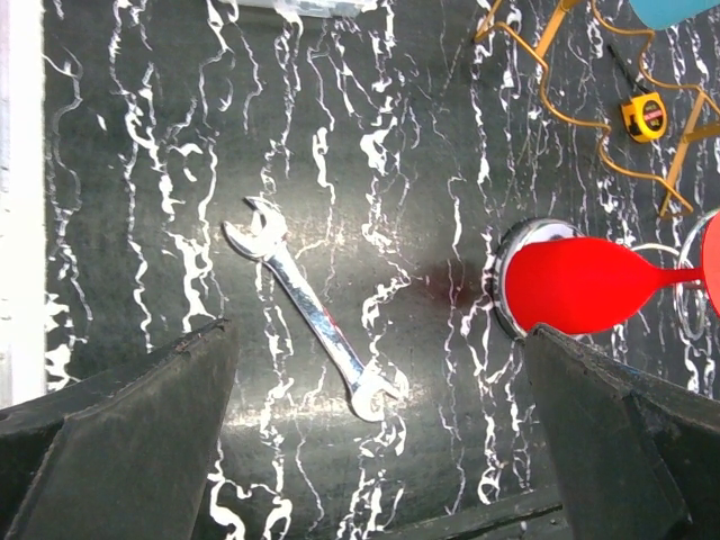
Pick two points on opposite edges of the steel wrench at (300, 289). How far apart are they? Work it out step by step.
Physical size ≈ 18.5 cm
Opposite edges: (253, 224), (376, 393)
Size in the image = √((376 - 253)² + (393 - 224)²) = 209 px
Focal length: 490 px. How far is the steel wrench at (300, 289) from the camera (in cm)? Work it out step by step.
Distance from the camera = focal length · physical size / size in the image = 490 · 18.5 / 209 = 43.4 cm
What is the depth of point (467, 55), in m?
0.50
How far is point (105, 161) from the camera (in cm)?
35.4
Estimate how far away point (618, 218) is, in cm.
59.8
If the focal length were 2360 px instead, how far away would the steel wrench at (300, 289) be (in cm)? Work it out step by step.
Distance from the camera = focal length · physical size / size in the image = 2360 · 18.5 / 209 = 208.9 cm
